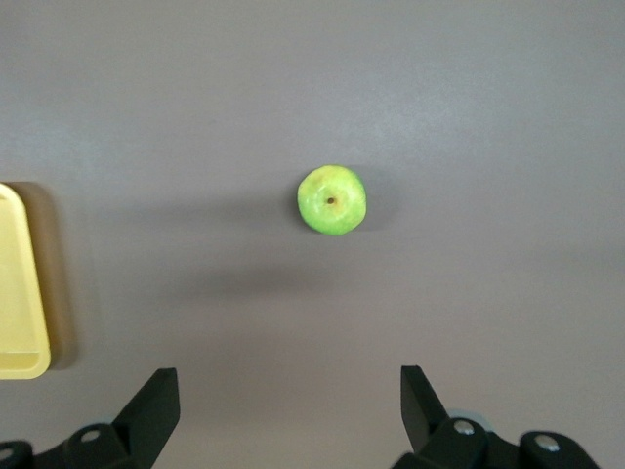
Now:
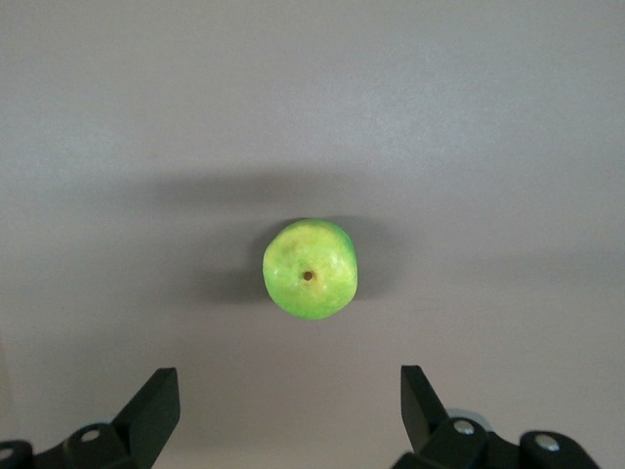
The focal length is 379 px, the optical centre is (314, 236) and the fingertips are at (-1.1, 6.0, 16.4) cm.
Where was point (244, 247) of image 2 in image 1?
[282, 188]
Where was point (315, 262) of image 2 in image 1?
[336, 189]
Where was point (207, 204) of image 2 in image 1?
[254, 157]
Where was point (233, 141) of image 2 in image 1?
[273, 109]
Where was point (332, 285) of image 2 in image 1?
[348, 206]
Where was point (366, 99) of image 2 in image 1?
[372, 77]
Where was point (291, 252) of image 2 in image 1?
[318, 183]
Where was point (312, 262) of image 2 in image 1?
[334, 190]
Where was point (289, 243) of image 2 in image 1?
[317, 177]
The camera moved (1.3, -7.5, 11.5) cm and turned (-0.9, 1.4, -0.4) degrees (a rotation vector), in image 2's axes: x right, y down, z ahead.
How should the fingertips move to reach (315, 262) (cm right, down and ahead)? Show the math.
Same point in image 1: (336, 189)
Lens distortion: small
Without the rotation = (336, 189) rotated by (0.9, -1.4, 0.4) degrees = (327, 183)
Disparity in y = 183 - 262 = -79 px
Pixels from centre = 183 - 236 = -53 px
Depth = (focal length × move down - pixels from centre × move ahead) / disparity = (379 × (-7.5) - (-53) × 11.5) / (-79) = (-2842.5 - (-609.5)) / (-79) = -2233 / (-79) = 28.3 cm
Right of the camera = (x - centre x) × depth / focal length = (315 - 314) × 28.3 / 379 = 0.1 cm
Down from the camera = (y - centre y) × depth / focal length = (262 - 236) × 28.3 / 379 = 1.9 cm
Offset = (right, down, depth) - fingertips = (0.1, 1.9, 28.3) - (-1.1, 6.0, 16.4) = (1.2, -4.1, 11.9) cm
Would the fingertips close on that exact spot? no
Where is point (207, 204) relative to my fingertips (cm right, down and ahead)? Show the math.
Same point in image 1: (254, 157)
Lens distortion: small
Without the rotation = (254, 157) rotated by (0.9, -1.4, 0.4) degrees = (245, 150)
Disparity in y = 150 - 204 = -54 px
Pixels from centre = 150 - 236 = -86 px
Depth = (focal length × move down - pixels from centre × move ahead) / disparity = (379 × (-7.5) - (-86) × 11.5) / (-54) = (-2842.5 - (-989)) / (-54) = -1853.5 / (-54) = 34.3 cm
Right of the camera = (x - centre x) × depth / focal length = (207 - 314) × 34.3 / 379 = -9.7 cm
Down from the camera = (y - centre y) × depth / focal length = (204 - 236) × 34.3 / 379 = -2.9 cm
Offset = (right, down, depth) - fingertips = (-9.7, -2.9, 34.3) - (-1.1, 6.0, 16.4) = (-8.6, -8.9, 17.9) cm
Would the fingertips close on that exact spot? no
